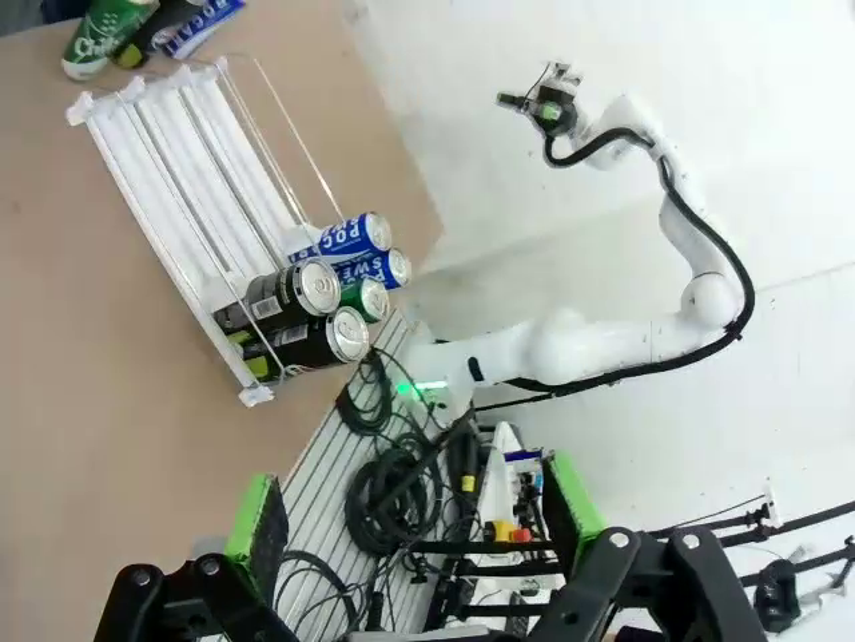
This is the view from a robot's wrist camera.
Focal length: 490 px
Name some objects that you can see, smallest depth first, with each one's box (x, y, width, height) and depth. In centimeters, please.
- green beverage can: [61, 0, 97, 80], 31.2 cm
- black beverage can: [214, 258, 127, 82], 42.0 cm
- blue beverage can: [163, 0, 83, 60], 44.9 cm
- black beverage can: [240, 306, 130, 77], 45.1 cm
- white wire rack: [67, 55, 275, 352], 48.8 cm
- green beverage can: [341, 278, 49, 46], 51.5 cm
- blue beverage can: [287, 211, 104, 52], 54.8 cm
- blue beverage can: [333, 249, 78, 41], 57.3 cm
- white wire rack: [275, 310, 179, 332], 76.1 cm

